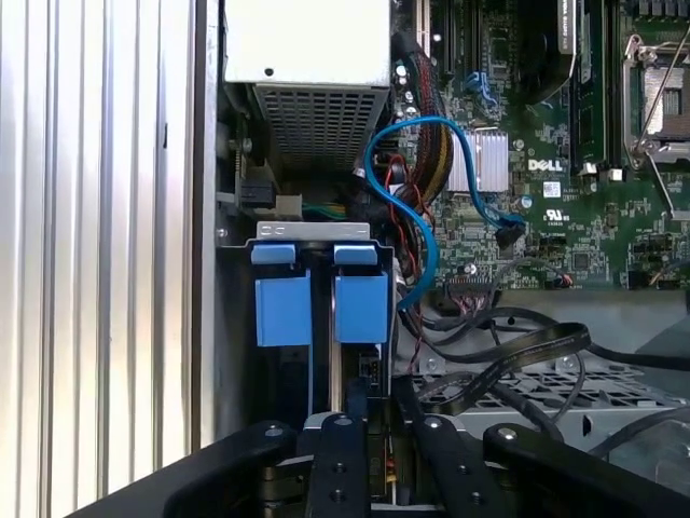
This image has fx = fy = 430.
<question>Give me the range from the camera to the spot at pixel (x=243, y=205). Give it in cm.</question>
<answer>Looks like 18.3 cm.</answer>
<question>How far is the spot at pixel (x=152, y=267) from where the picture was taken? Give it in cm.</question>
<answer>Maybe 31.3 cm.</answer>
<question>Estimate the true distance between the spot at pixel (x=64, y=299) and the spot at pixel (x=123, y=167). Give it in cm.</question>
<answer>10.5 cm or so.</answer>
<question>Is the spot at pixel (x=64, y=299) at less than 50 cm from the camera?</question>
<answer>Yes.</answer>
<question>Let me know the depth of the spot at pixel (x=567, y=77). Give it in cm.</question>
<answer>Around 25.1 cm.</answer>
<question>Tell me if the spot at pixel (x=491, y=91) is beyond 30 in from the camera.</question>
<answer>No.</answer>
